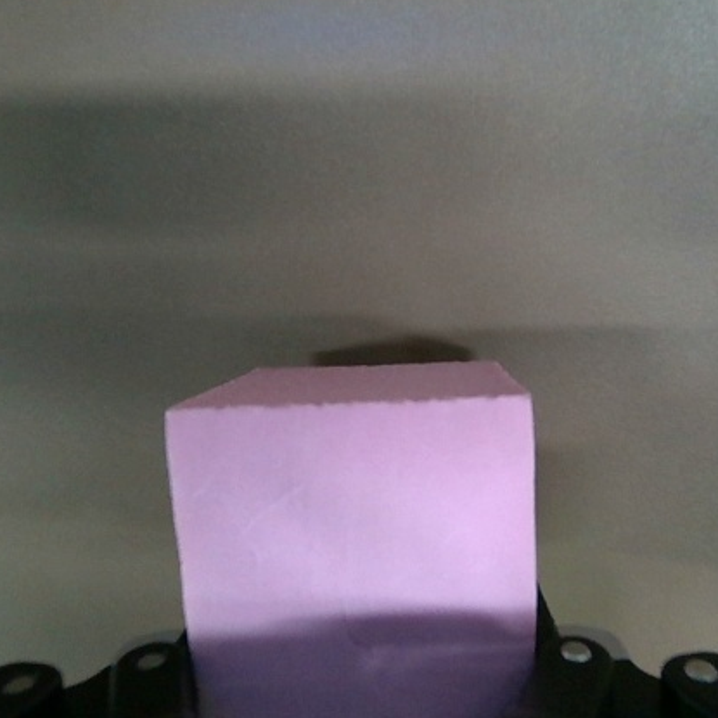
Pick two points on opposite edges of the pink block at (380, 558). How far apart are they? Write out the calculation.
Physical size ≈ 5.9 cm
Endpoints: (181, 563), (533, 555)
Size in the image = √((533 − 181)² + (563 − 555)²) = 352 px
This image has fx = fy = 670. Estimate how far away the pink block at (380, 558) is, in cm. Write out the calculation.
Depth = focal length × physical size / size in the image = 670 × 5.9 / 352 = 11.2 cm
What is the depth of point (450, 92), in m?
0.152
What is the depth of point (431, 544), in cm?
11.3
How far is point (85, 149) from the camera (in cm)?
16.7
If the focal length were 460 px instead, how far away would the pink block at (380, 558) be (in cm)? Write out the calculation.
Depth = focal length × physical size / size in the image = 460 × 5.9 / 352 = 7.7 cm
